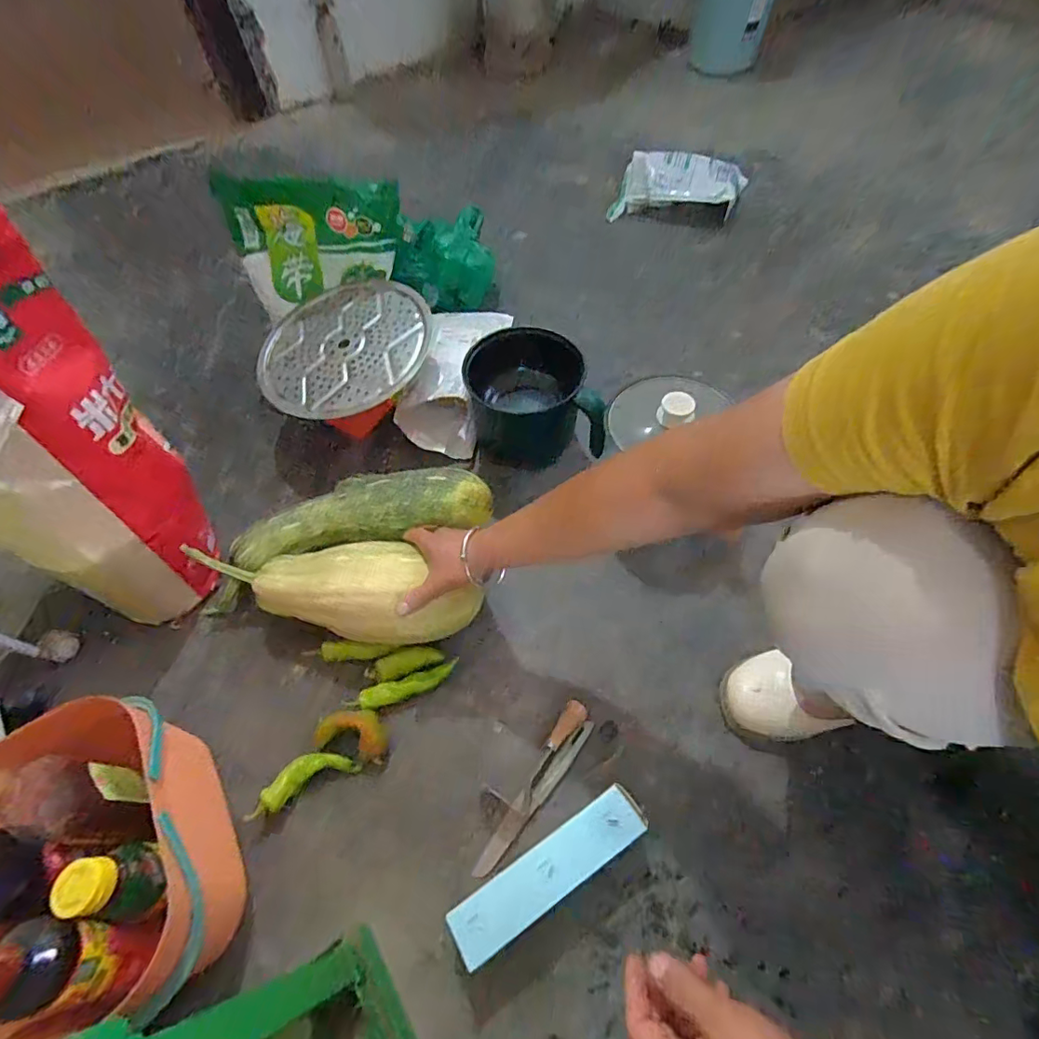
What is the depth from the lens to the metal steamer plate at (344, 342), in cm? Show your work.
Opposite edges: (261, 393), (429, 309)
Actual size parallel to the image plane ≈ 29.2 cm
Size in the image = √((429 - 261)² + (393 - 309)²) = 188 px
Focal length ≈ 520 px
Distance = focal length · actual size / size in the image = 520 · 29.2 / 188 = 80.8 cm
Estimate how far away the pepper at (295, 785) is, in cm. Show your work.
Opposite edges: (249, 818), (357, 762)
Actual size parallel to the image plane ≈ 13.6 cm
Size in the image = √((357 - 249)² + (818 - 762)²) = 122 px
Distance = focal length · actual size / size in the image = 520 · 13.6 / 122 = 58.0 cm
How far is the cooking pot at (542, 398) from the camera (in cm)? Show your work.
Opposite edges: (468, 403), (604, 403)
Actual size parallel to the image plane ≈ 20.6 cm
Size in the image = 604 - 468 = 136 px
Distance = focal length · actual size / size in the image = 520 · 20.6 / 136 = 78.8 cm
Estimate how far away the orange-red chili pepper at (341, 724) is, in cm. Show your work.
Opposite edges: (313, 737), (387, 737)
Actual size parallel to the image plane ≈ 8.6 cm
Size in the image = 387 - 313 = 74 px
Distance = focal length · actual size / size in the image = 520 · 8.6 / 74 = 60.4 cm
